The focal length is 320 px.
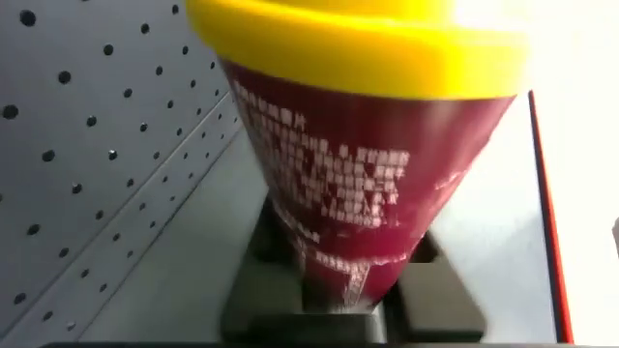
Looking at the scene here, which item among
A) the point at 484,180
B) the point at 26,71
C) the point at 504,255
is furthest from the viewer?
the point at 484,180

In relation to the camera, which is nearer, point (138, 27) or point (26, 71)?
point (26, 71)

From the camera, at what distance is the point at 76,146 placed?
0.519ft

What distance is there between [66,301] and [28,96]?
0.117m

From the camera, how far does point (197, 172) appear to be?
0.273 m

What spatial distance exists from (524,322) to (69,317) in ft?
0.937

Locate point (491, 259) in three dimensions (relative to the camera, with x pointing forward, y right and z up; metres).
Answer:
(0.239, 0.138, -0.060)

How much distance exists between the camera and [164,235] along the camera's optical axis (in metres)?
0.245

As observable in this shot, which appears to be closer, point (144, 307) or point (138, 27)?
point (138, 27)

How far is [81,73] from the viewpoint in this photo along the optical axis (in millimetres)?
149

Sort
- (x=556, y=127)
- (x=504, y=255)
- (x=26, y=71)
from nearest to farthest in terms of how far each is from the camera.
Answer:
(x=26, y=71) → (x=504, y=255) → (x=556, y=127)

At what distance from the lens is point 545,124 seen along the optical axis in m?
0.355

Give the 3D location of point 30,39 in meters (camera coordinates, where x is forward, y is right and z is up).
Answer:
(0.126, -0.111, 0.056)

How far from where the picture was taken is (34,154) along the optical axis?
14.0 cm

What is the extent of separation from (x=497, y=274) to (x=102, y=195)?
0.269 metres

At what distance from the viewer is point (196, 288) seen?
0.219m

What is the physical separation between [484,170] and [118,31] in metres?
0.304

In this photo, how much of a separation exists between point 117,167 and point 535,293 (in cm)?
28.9

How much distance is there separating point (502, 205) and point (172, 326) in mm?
273

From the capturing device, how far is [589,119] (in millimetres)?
375

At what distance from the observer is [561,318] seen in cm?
21.4

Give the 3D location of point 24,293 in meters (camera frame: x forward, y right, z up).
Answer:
(0.156, -0.141, -0.056)

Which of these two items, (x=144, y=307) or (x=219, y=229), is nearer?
(x=144, y=307)
